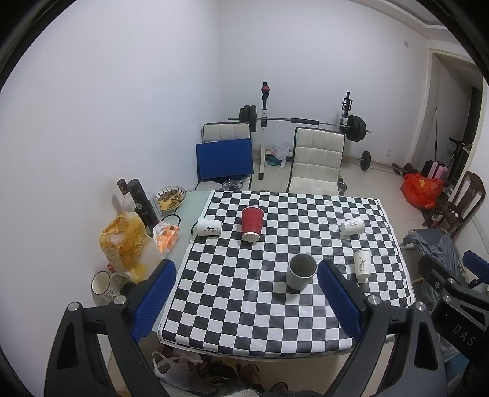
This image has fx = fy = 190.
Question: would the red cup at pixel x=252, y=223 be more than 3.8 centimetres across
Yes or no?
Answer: Yes

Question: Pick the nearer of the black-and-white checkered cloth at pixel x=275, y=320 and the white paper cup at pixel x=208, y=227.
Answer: It's the black-and-white checkered cloth.

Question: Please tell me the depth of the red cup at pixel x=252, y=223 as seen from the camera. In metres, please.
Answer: Somewhere near 0.686 metres.

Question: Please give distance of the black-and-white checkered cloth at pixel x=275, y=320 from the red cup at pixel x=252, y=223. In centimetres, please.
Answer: About 35.0 centimetres.

